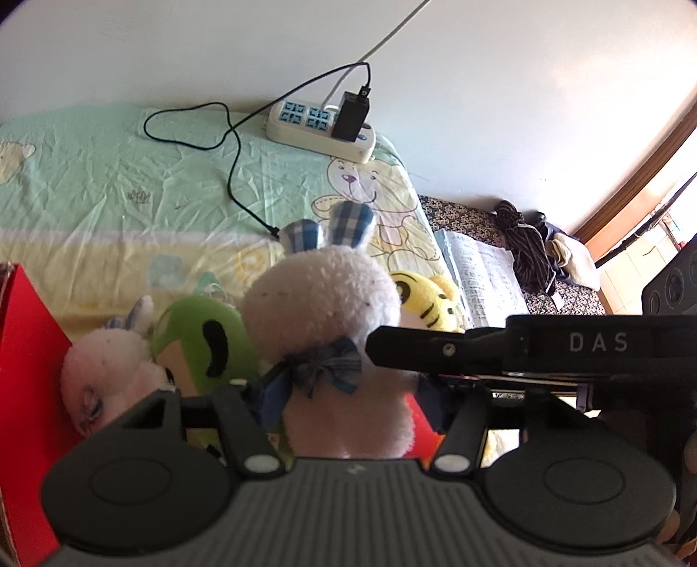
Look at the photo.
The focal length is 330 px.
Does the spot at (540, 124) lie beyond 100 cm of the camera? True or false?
false
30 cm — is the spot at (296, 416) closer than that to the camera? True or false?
true
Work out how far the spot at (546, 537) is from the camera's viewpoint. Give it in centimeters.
Depth: 3.5 cm.
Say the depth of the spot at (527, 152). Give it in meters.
0.669 m from the camera.
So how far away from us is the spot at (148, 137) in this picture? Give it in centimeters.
34.2 cm from the camera.
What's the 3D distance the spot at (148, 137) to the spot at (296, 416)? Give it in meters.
It comes to 0.431 m.
